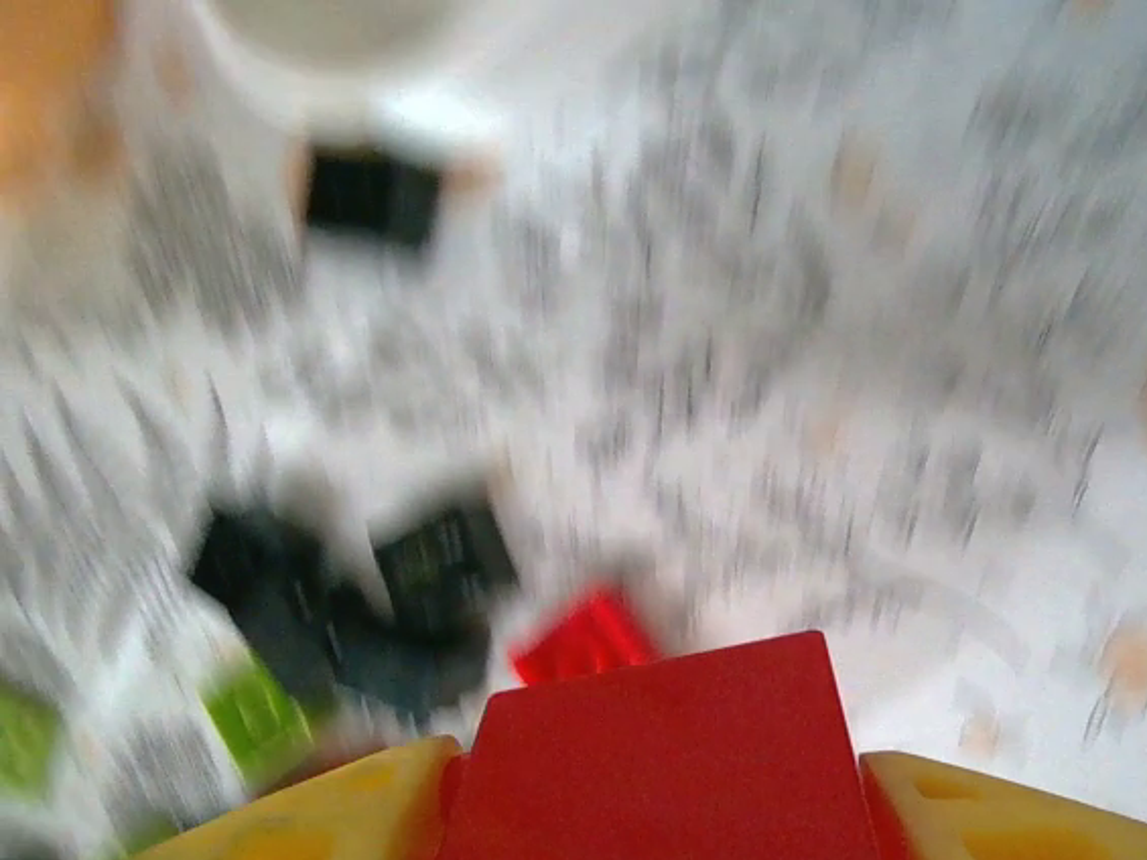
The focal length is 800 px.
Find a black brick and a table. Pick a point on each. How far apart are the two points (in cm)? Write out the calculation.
Black brick: at (372, 197), depth ≈ 22.3 cm
Table: at (853, 305), depth ≈ 20.8 cm
Offset in the image plane ≈ 13.7 cm
Depth offset = 22.3 - 20.8 = 1.5 cm
Total distance = sqrt(offset in the image plane^2 + depth offset^2) = sqrt(13.7^2 + 1.5^2) = 13.8 cm
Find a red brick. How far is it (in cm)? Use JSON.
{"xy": [650, 812], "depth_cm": 7.5}
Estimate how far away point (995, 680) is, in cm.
20.1
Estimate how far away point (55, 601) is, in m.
0.29
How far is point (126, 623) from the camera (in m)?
0.28
